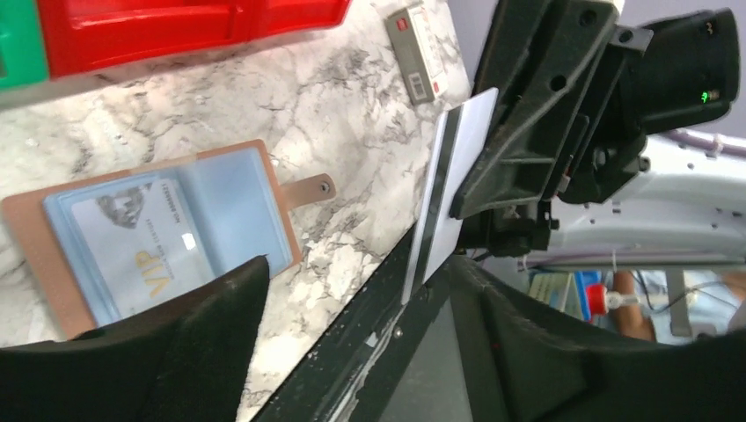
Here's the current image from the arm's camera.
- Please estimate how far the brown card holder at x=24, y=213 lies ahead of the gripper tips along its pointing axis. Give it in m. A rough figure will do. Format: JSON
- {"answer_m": 0.04}
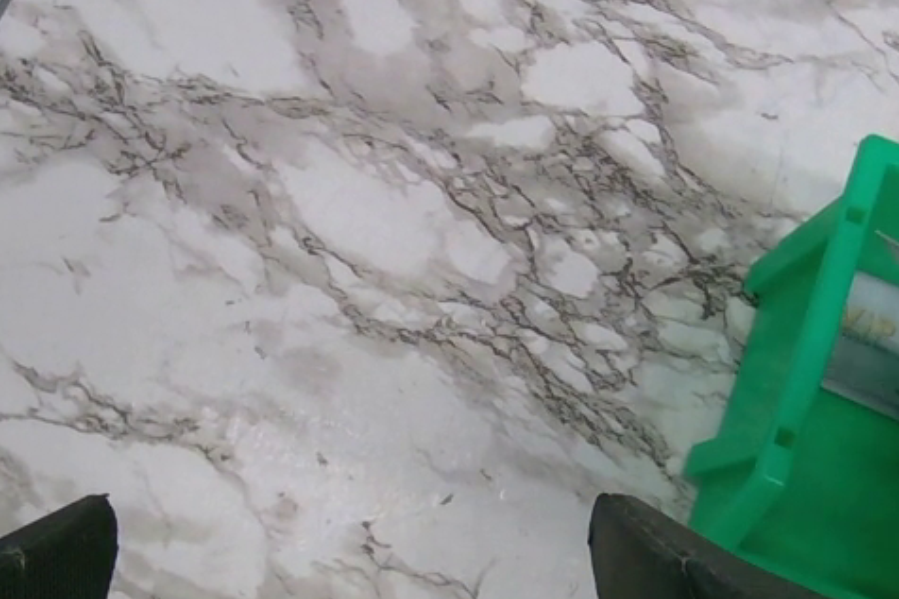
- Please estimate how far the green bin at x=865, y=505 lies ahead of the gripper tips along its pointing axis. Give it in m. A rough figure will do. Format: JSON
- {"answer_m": 0.11}
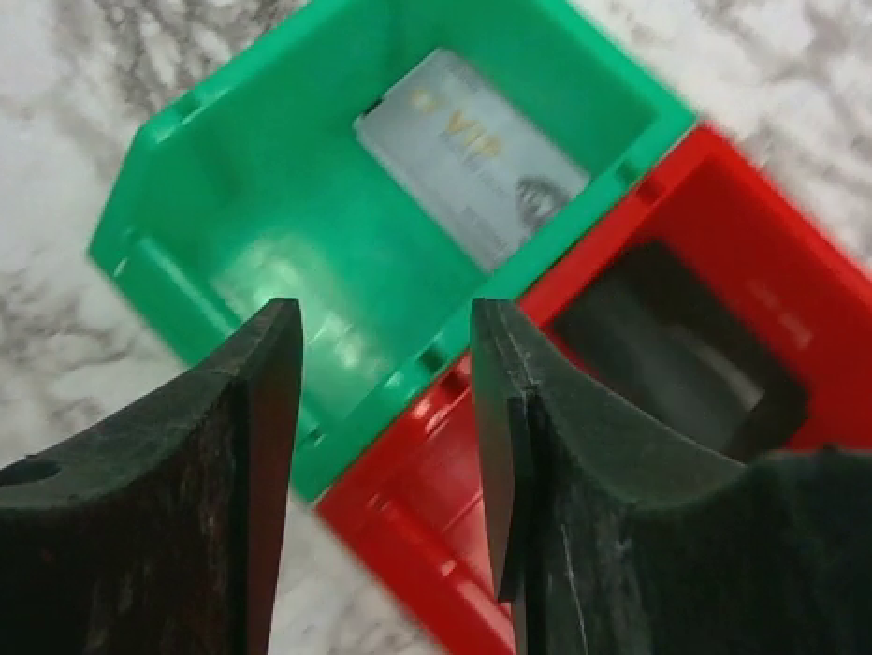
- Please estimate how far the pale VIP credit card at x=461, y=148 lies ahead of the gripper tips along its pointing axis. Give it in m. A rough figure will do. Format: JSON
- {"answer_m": 0.16}
